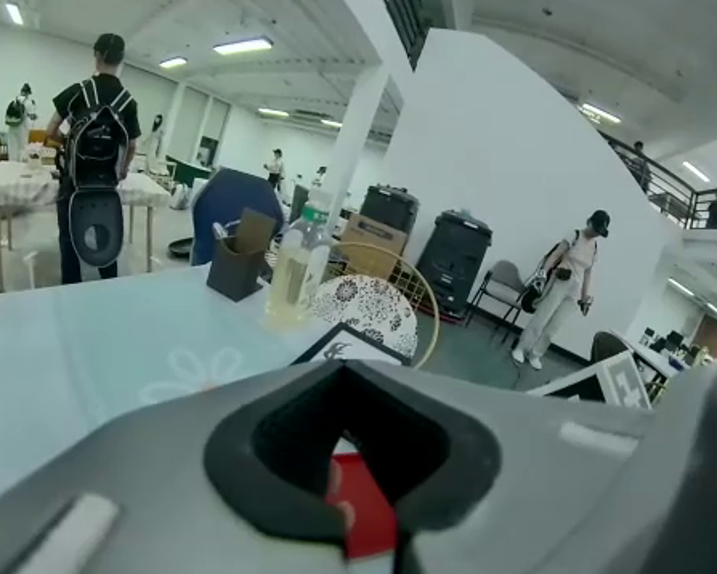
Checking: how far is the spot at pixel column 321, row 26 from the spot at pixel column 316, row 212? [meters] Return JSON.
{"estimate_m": 3.02}
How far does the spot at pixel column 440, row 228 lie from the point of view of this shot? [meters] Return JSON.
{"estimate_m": 2.28}
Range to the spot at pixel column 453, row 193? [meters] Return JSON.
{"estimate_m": 2.75}
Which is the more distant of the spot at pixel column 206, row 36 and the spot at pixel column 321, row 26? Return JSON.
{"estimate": "spot at pixel column 206, row 36"}
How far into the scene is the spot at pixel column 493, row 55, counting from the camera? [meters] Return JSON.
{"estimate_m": 2.06}
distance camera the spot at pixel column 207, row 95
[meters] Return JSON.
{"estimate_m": 3.55}
